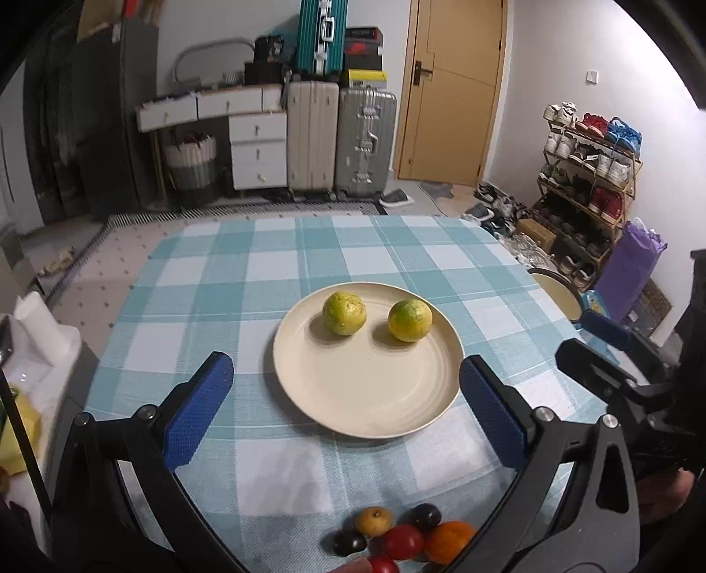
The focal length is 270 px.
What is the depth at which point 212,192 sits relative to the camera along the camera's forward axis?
1584 millimetres

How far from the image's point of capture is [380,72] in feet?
4.48

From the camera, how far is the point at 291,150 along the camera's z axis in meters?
1.50

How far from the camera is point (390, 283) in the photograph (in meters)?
0.39

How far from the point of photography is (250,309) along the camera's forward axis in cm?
32.8

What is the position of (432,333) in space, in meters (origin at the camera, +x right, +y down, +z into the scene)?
(0.103, 0.069, 0.308)

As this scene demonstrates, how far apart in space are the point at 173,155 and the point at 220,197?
457 mm

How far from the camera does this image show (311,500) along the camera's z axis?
0.531 ft

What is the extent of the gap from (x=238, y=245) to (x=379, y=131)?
138.6 centimetres

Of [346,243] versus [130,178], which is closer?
[346,243]

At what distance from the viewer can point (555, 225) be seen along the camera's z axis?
51.85 inches

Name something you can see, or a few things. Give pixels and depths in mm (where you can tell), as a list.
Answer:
- wooden door (450, 93): 1795 mm
- round cream ceramic plate (366, 397): 245 mm
- shoe rack (587, 176)

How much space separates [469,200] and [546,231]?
32.22 inches

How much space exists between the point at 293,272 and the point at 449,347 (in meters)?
0.24

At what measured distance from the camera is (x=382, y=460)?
19.6cm

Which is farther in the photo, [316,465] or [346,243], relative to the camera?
[346,243]

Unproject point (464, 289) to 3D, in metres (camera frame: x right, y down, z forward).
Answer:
(0.184, 0.021, 0.392)
